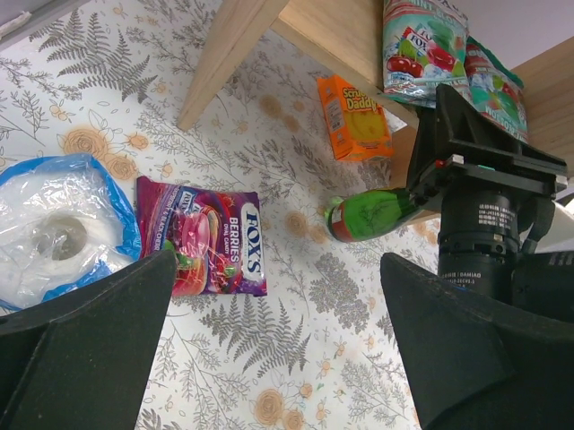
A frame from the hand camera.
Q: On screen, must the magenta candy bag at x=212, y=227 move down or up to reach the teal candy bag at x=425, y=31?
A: up
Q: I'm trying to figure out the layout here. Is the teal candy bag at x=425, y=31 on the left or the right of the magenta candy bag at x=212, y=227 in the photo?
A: right
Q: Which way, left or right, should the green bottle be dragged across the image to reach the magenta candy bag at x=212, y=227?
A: left
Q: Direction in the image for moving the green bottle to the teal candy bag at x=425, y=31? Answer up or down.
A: up
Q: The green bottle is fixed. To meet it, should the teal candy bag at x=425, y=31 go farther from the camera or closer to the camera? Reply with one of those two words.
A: farther
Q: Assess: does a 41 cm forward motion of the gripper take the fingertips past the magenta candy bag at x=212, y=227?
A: yes
